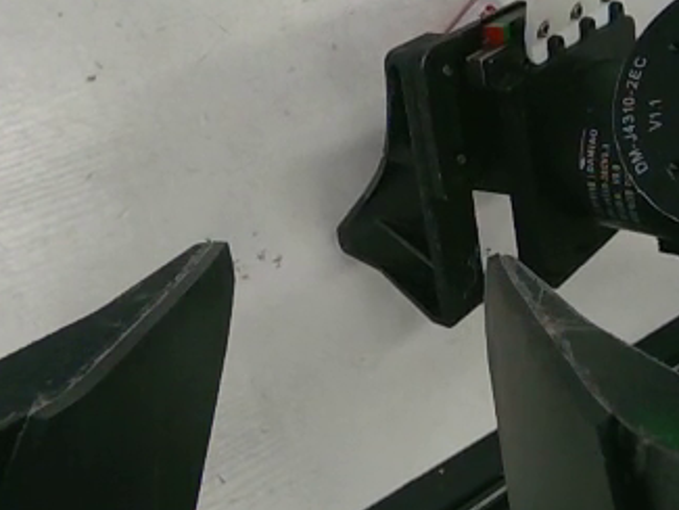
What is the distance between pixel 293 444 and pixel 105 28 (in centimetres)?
19.0

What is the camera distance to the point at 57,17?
33.0 cm

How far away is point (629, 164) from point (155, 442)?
0.391 feet

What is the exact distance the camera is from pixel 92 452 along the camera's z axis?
8.7cm

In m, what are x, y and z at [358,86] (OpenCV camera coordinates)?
(0.009, -0.078, 0.376)

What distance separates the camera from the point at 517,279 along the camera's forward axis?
12.6 centimetres

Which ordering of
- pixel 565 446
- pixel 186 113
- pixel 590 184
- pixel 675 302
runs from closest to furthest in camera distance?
pixel 565 446, pixel 590 184, pixel 186 113, pixel 675 302

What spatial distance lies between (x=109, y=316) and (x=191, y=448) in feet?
0.10

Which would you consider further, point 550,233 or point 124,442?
point 550,233

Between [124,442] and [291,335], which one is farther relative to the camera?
[291,335]

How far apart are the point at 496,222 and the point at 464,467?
114 millimetres

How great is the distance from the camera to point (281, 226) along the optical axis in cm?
35.9

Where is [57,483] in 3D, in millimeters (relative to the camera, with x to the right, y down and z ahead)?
(-26, 21, 79)

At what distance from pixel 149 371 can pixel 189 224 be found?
24.5cm

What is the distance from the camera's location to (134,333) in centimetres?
10.4

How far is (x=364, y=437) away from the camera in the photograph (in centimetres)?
36.8

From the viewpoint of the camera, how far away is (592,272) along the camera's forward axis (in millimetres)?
416

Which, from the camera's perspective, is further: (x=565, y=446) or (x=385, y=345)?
(x=385, y=345)

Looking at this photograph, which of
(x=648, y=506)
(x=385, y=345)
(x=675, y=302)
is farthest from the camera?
(x=675, y=302)

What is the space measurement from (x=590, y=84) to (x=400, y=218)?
0.09 metres

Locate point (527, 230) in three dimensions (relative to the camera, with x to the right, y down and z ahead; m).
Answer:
(0.062, -0.008, 0.270)

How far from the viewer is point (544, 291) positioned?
12.1cm

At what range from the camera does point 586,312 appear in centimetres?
41.4
